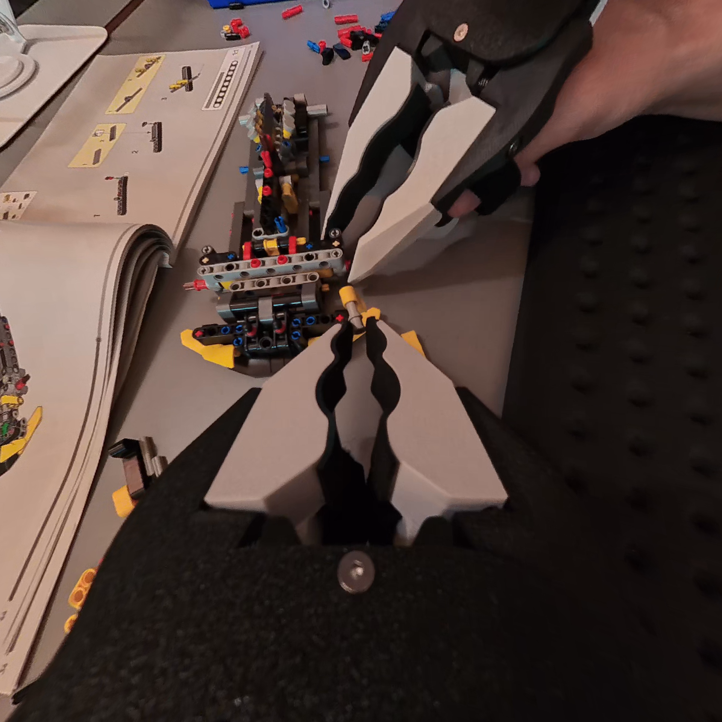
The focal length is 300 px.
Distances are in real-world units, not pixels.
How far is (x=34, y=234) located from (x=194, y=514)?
246mm

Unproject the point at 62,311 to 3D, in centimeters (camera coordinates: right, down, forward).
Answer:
(-18.0, -3.0, 18.2)

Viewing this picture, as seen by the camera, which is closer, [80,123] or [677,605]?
[677,605]

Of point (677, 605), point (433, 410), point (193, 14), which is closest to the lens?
point (433, 410)

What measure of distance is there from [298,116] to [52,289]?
0.213 metres

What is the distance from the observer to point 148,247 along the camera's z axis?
0.665 feet

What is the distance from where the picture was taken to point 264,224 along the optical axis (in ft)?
0.599

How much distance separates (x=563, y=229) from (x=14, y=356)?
0.339 meters

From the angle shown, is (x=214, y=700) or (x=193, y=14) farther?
(x=193, y=14)

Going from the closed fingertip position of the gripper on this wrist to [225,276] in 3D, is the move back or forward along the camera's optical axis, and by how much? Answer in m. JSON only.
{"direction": "forward", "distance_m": 0.030}

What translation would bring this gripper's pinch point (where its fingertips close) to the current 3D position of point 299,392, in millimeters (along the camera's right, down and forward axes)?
(-19, 24, -58)

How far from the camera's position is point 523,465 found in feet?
0.237

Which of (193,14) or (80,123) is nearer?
(80,123)

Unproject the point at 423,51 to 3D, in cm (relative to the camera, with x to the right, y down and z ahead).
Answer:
(2.9, -14.2, 13.9)

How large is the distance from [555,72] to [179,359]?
22.8cm

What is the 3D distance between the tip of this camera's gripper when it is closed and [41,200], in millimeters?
309

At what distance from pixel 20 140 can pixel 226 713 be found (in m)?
0.490

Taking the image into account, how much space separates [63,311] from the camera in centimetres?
18.2

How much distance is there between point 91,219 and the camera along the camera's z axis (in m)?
0.239

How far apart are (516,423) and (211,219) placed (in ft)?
0.823

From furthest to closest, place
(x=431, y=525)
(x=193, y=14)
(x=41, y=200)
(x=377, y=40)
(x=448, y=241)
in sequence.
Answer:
(x=193, y=14), (x=377, y=40), (x=41, y=200), (x=448, y=241), (x=431, y=525)

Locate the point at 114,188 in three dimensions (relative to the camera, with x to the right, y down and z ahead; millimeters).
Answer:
(-203, -142, 250)

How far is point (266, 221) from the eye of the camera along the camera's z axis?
18.6 cm

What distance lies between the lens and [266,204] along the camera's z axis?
0.190 metres

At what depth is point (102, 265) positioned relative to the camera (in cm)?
18.1

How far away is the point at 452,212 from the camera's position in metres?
0.156

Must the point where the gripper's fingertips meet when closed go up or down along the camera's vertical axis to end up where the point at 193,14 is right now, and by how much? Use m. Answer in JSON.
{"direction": "up", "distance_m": 0.392}
